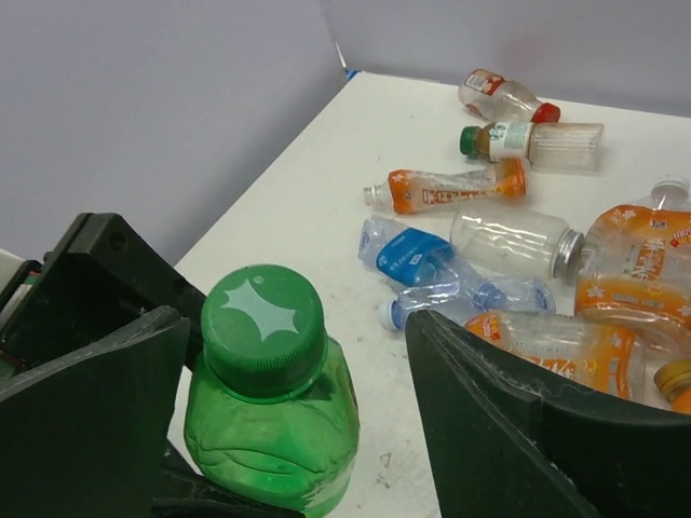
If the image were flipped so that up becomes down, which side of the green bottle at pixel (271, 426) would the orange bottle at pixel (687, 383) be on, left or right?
Right
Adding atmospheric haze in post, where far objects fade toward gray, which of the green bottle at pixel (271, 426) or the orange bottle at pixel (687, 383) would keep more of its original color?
The green bottle
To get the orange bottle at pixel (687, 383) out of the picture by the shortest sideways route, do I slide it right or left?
Right
